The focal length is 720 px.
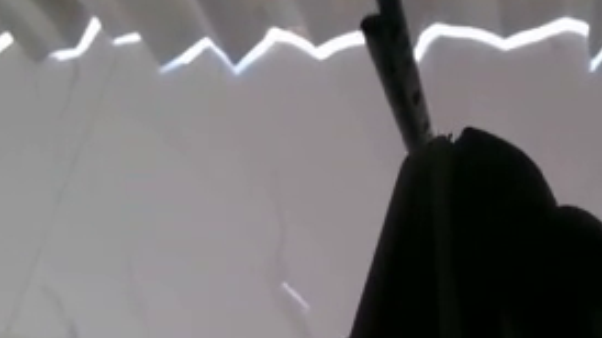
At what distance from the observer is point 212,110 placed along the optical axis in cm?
157.0

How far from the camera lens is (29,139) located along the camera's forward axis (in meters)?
1.681

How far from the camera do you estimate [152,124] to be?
1.600 meters

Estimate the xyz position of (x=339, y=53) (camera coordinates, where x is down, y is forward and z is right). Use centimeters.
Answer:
(-24.6, 153.6, 9.1)

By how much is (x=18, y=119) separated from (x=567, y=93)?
1.216 metres

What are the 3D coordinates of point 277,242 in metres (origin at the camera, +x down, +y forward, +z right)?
(0.141, 1.369, -0.036)

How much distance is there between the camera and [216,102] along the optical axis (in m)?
1.579

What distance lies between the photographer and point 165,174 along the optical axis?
1.526 m

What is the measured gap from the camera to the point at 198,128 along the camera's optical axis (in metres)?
1.558

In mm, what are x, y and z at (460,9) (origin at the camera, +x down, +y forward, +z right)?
(-330, 1452, 336)

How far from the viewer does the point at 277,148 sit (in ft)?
4.830

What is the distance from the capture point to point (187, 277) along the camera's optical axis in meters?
1.392

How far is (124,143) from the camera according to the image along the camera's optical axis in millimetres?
1597
